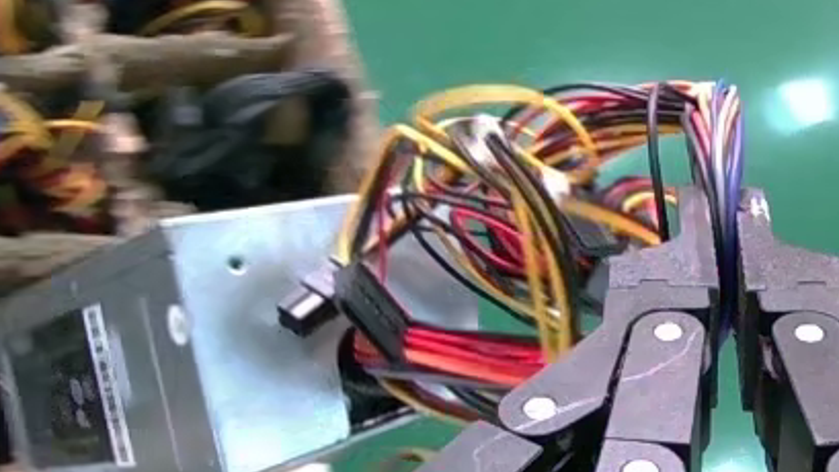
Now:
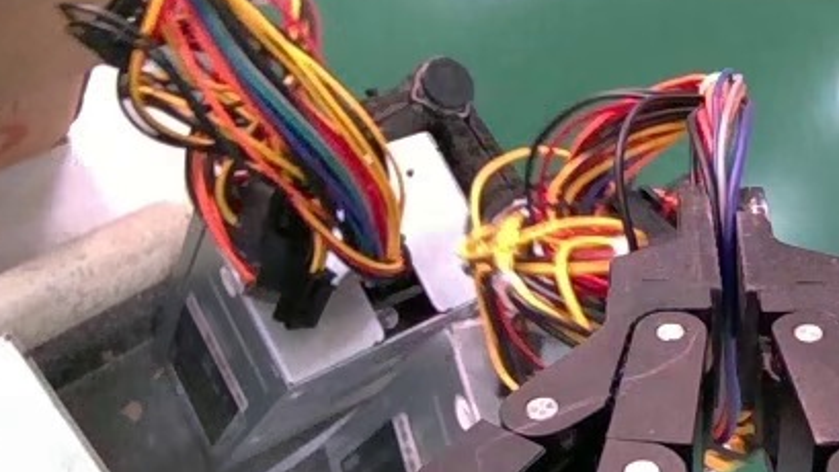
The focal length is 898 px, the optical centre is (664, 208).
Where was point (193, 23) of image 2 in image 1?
out of view
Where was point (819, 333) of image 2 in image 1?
on the gripper
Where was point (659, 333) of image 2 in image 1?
on the gripper
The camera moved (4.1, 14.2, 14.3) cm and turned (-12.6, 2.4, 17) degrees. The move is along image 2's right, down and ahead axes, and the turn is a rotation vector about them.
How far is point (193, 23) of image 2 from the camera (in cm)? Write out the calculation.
Same point in image 1: out of view, so can't triangulate
Depth ≈ 22.3 cm
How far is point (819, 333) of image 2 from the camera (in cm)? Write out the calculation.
Same point in image 1: it moves with the camera, so can't triangulate
Depth ≈ 11.4 cm
